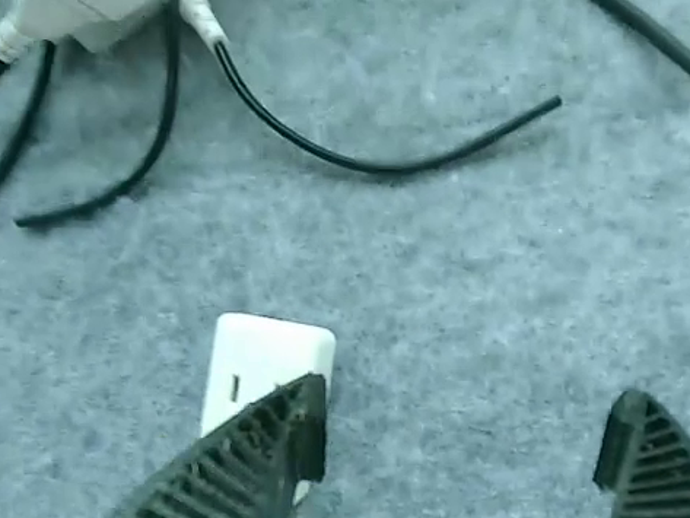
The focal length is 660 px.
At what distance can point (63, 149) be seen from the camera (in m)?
0.220

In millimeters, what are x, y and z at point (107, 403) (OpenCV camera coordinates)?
(-69, 42, 194)

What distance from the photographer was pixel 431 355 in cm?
17.7

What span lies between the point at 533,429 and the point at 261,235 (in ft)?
0.308

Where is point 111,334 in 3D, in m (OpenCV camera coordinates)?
(-0.069, 0.023, 0.199)

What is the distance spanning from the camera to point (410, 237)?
187mm

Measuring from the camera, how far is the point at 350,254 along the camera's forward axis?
0.621ft

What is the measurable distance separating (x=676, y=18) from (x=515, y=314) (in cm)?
10.0

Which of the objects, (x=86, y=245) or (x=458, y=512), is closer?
(x=458, y=512)

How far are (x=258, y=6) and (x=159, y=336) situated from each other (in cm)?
11.1

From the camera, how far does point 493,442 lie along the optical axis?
168 millimetres

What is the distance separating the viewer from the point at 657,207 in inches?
6.97

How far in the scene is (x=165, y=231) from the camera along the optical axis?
0.204 meters

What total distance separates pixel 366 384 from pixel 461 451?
31mm

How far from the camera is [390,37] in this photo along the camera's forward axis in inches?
8.12

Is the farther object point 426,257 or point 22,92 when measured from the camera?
point 22,92

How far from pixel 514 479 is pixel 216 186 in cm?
12.0

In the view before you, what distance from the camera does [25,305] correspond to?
0.208 metres

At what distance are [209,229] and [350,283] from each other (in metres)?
0.048

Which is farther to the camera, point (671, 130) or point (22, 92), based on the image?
point (22, 92)

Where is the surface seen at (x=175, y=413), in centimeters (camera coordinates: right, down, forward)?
(-4.8, 4.4, 18.8)
